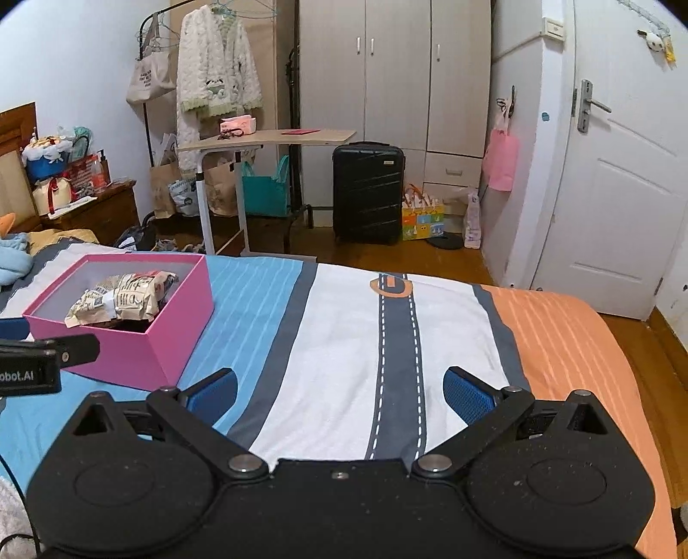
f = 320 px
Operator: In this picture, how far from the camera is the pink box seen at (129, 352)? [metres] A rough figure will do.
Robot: About 0.33 m.
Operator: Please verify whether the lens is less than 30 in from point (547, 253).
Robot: No.
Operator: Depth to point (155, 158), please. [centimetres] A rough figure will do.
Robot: About 159 cm.
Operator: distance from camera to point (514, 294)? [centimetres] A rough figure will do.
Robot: About 56 cm.
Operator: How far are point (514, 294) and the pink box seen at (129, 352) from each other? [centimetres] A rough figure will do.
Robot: About 64 cm.
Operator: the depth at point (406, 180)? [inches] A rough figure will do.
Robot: About 67 in.
